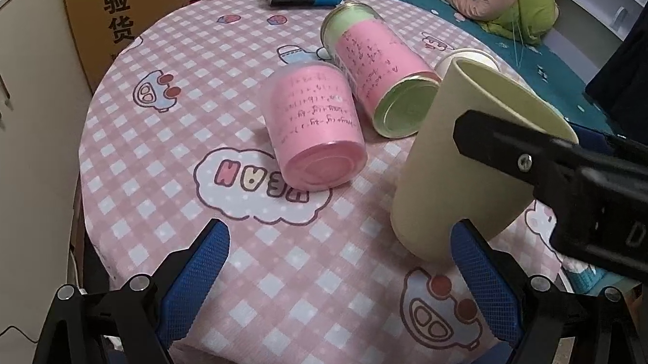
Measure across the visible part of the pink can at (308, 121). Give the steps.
Physical span ≈ 5.8 cm
Edge pixels: (268, 133), (355, 108)
Span in the image = √((355 - 268)² + (133 - 108)²) = 91 px
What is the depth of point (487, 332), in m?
0.145
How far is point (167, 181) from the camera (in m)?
0.183
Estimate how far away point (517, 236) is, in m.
0.202
